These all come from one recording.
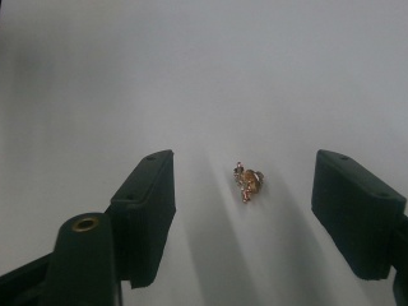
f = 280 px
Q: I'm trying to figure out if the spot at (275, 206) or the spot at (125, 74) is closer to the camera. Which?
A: I'd say the spot at (275, 206).
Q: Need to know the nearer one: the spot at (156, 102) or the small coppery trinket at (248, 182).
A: The small coppery trinket at (248, 182) is the nearer one.
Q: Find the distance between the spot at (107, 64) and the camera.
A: It's roughly 18.8 cm from the lens.
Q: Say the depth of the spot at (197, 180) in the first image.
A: It's 13.2 cm away.
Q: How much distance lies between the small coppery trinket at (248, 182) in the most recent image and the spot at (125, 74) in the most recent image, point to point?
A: I get 11.1 cm.
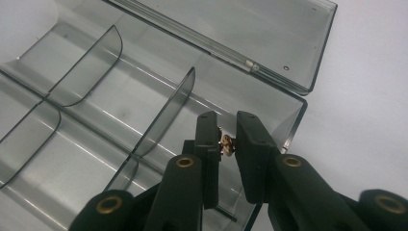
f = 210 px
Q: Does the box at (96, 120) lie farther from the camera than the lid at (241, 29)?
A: nope
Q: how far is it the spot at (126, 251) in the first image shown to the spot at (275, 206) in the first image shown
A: 7.4 cm
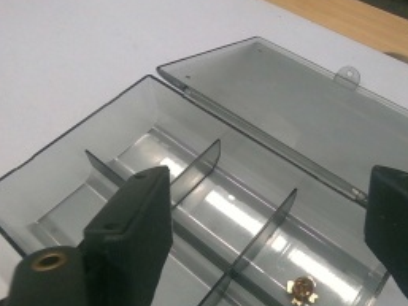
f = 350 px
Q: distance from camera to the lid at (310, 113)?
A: The lid at (310, 113) sits about 26.0 cm away.
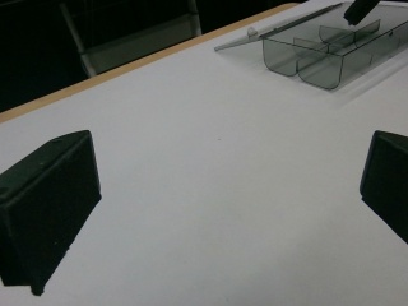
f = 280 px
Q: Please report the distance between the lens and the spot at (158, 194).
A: Roughly 24.9 cm.
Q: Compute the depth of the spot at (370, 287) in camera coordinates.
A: Estimated at 15.9 cm.
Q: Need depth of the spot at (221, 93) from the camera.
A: Roughly 37.3 cm.
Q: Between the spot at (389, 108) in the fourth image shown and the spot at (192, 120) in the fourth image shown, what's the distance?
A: 21.4 cm
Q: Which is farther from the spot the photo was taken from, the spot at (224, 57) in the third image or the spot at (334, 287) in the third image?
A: The spot at (224, 57) in the third image, it's more distant.
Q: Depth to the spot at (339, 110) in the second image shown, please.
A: 14.4 cm from the camera.
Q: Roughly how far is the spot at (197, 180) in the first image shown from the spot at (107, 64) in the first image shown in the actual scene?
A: About 11.0 cm, straight-line.
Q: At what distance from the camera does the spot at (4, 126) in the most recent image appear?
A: It's roughly 41.2 cm from the lens.
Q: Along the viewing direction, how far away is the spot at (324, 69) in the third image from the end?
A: The depth is 15.5 cm.
